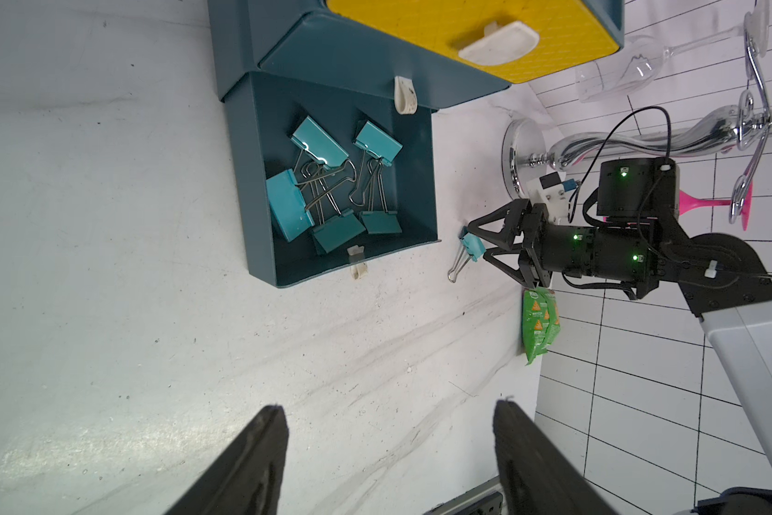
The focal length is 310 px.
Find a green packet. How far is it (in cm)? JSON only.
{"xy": [540, 301], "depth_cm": 62.6}
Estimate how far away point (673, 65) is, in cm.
53.8
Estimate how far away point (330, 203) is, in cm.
31.6
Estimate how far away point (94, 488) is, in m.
0.20
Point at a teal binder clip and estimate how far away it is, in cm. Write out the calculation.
Location: (311, 138)
Edges: (298, 126), (340, 165)
Span in pixels = √((340 - 298)² + (165 - 126)²) = 57 px
True span ≈ 5.1 cm
Depth = focal length × true span / span in pixels = 310 × 5.1 / 57 = 27.7 cm
